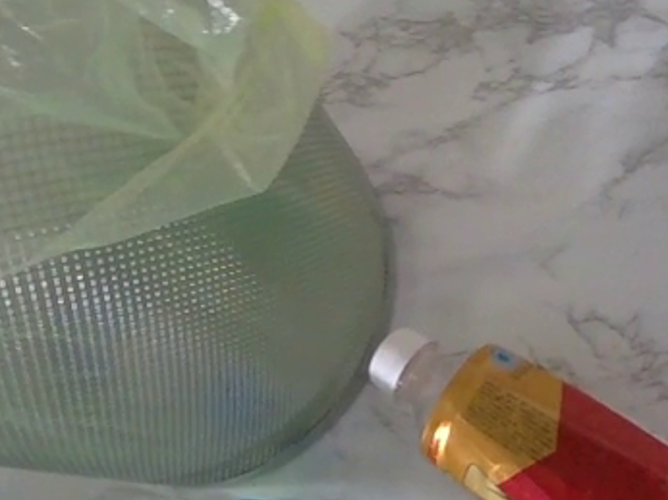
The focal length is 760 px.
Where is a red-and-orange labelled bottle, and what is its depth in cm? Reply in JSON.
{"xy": [549, 456], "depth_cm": 27.2}
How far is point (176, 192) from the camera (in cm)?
20.6
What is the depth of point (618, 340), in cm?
33.2
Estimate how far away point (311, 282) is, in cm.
30.0
